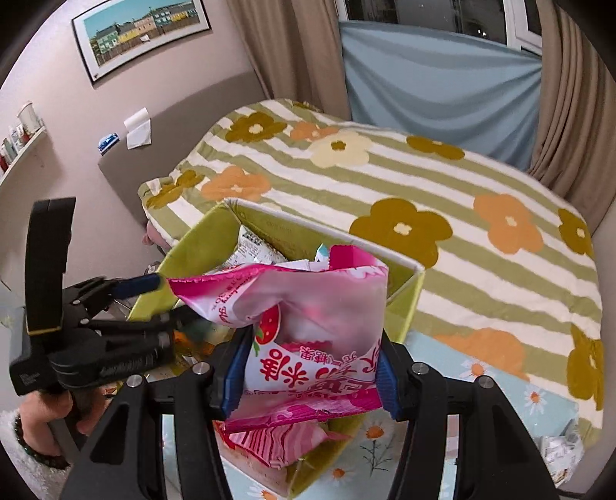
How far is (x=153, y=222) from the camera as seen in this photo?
2.451 ft

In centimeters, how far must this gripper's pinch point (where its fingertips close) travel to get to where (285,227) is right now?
19.6

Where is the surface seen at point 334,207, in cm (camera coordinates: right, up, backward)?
(8.4, 17.4, -73.6)

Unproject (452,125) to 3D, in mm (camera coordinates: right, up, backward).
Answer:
(767, 724, -926)

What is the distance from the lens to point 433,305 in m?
0.481

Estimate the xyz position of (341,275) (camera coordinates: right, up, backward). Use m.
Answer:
(0.012, -0.005, -0.084)

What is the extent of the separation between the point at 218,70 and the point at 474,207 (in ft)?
4.858

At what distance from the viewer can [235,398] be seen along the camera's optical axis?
0.072m

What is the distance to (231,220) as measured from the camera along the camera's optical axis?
0.363 metres

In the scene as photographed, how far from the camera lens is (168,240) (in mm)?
724

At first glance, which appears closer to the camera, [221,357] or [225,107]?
[221,357]

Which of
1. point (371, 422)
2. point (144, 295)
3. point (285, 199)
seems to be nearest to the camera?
point (371, 422)

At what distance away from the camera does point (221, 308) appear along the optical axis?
83 millimetres

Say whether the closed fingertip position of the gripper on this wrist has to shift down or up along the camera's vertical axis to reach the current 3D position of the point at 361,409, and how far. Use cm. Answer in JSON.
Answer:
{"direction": "down", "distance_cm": 3.8}

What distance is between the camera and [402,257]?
216 mm

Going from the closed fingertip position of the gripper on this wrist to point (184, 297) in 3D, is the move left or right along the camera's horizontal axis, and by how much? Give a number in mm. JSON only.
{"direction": "left", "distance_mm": 51}

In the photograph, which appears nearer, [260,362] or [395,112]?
[260,362]

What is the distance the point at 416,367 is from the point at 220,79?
1553 millimetres

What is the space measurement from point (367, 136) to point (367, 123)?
0.428 meters

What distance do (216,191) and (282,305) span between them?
33.11 inches

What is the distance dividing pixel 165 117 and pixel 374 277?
130.5cm

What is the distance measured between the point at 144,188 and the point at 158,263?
44.0cm

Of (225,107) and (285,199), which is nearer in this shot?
(285,199)

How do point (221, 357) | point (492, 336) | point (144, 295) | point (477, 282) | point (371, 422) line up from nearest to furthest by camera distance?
point (221, 357), point (371, 422), point (144, 295), point (492, 336), point (477, 282)

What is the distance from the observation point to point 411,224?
2.064 feet

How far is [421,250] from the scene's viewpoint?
0.574m

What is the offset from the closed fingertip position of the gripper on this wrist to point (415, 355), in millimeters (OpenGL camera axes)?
(142, -89, -147)
